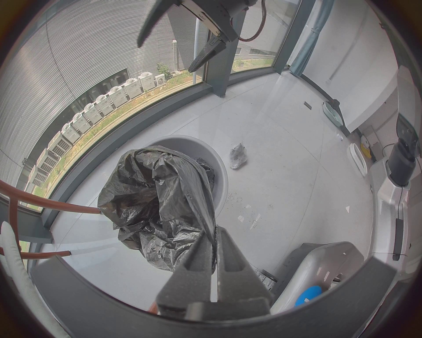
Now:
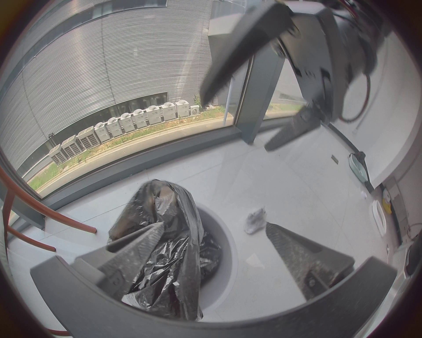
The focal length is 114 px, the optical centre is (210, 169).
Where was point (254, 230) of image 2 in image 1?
[239, 165]
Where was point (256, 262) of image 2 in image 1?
[247, 192]
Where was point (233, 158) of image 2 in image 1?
[208, 111]
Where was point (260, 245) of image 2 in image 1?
[247, 178]
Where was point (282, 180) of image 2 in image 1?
[256, 123]
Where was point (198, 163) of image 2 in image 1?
[176, 121]
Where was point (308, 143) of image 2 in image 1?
[279, 91]
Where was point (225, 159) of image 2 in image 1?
[201, 112]
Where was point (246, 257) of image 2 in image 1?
[237, 189]
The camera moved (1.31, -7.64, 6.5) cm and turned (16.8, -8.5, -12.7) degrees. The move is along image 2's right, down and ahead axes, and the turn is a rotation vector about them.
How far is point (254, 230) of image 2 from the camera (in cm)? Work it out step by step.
Match in image 1: (239, 165)
Lens distortion: too large to triangulate
Depth by eye ≈ 40.7 cm
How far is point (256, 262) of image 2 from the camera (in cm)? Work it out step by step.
Match in image 1: (247, 192)
Lens distortion: too large to triangulate
Depth by eye ≈ 33.4 cm
